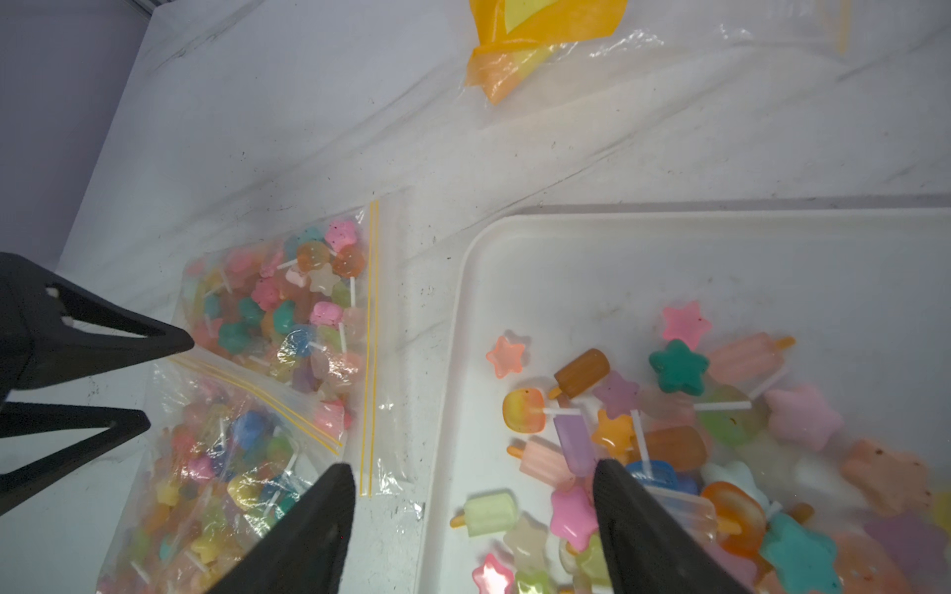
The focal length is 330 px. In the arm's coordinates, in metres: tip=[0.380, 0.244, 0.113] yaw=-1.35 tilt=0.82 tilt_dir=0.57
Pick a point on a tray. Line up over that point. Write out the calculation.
Tray: pixel (591, 268)
Spot straight below the gripper: (529, 441)
Gap right in the picture ≈ 0.039 m
Gap up in the picture ≈ 0.086 m
Picture right, in the arm's axes = (cos(yaw), sin(yaw)) = (cos(-1.35), sin(-1.35)) = (0.219, -0.976)
Picture up, in the arm's axes = (-sin(yaw), cos(yaw)) = (0.976, 0.219)
Move = gap right × picture right + gap up × picture up = 0.039 × (0.219, -0.976) + 0.086 × (0.976, 0.219) = (0.092, -0.019) m
Target = tip + move = (0.380, 0.244) + (0.092, -0.019) = (0.472, 0.225) m
Length of the move = √(0.092² + (-0.019)²) = 0.094 m
Lined up already (within 0.02 m)? 0.094 ≥ 0.02, so no
